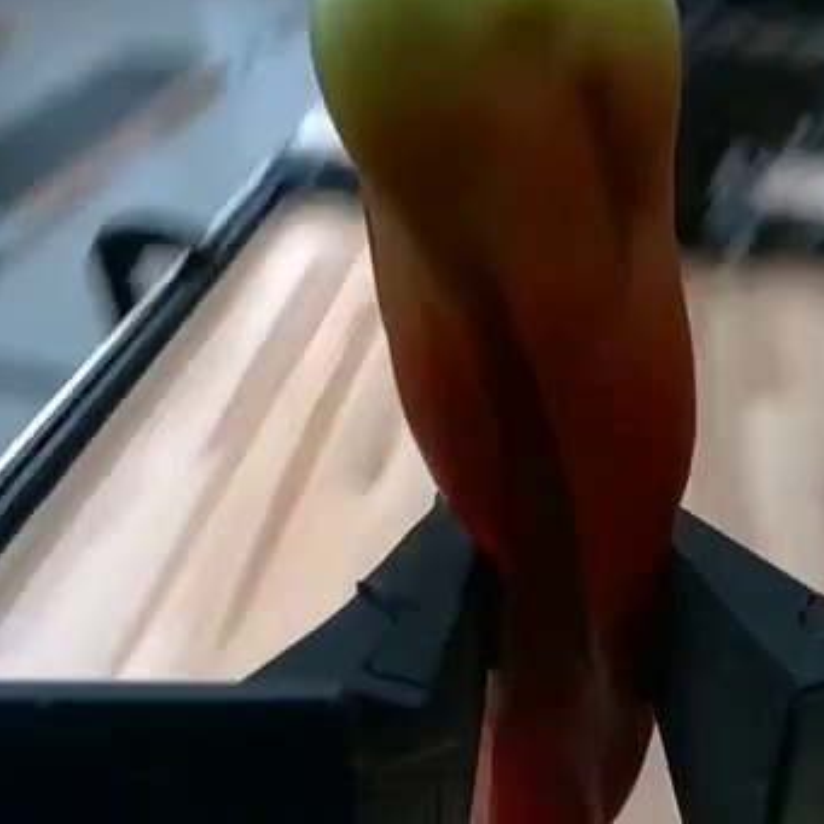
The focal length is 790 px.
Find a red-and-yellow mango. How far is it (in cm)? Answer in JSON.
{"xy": [511, 339], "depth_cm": 7.3}
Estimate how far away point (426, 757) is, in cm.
5.5
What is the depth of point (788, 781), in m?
0.061
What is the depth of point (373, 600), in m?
0.072
